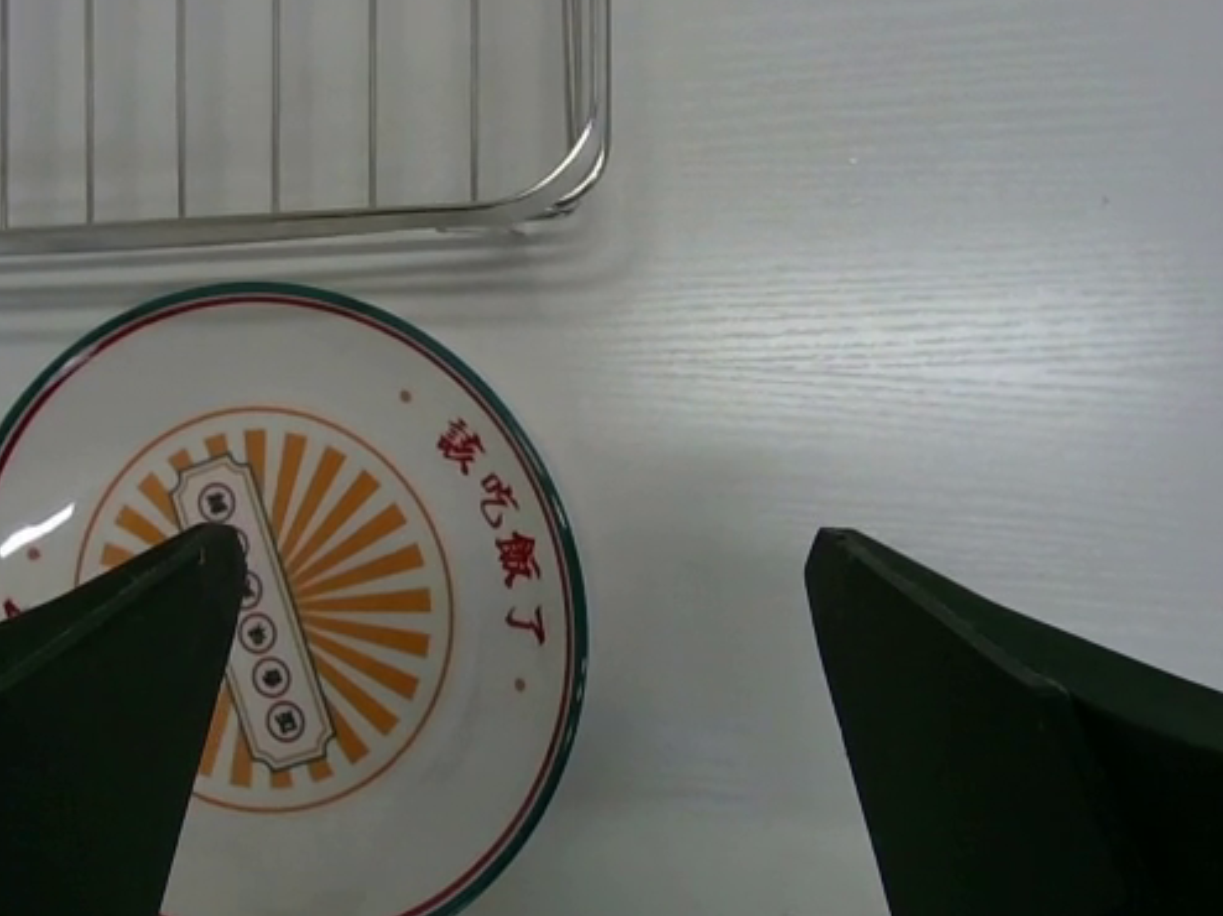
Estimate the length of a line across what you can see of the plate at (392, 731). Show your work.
Actual size: about 19.5 cm
Opposite edges: (99, 330), (478, 893)
Apparent size = sqrt((478 - 99)^2 + (893 - 330)^2) = 679 px
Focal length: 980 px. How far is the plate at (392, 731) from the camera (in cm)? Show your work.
Distance = focal length * actual size / apparent size = 980 * 19.5 / 679 = 28.1 cm
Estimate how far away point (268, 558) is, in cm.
29.5
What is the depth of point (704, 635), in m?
0.278
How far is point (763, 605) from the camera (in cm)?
27.6
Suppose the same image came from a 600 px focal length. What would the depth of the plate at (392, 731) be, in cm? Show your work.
Distance = focal length * actual size / apparent size = 600 * 19.5 / 679 = 17.2 cm
